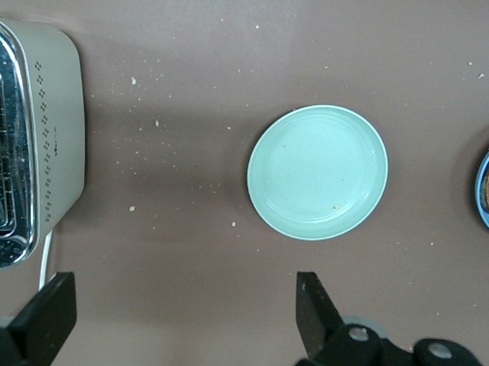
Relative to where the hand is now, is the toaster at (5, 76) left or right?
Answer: Left.
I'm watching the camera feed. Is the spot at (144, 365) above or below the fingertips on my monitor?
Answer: Below.
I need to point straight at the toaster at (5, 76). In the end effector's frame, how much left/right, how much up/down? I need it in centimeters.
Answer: 16.9 centimeters left, 10.2 centimeters up.
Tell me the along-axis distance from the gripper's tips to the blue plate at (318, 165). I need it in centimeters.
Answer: 37.6 centimeters.
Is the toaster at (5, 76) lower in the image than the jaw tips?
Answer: No.
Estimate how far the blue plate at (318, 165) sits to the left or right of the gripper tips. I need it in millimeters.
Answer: 164 millimeters right.
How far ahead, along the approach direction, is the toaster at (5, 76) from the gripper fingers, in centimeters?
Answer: 17.0 centimeters.
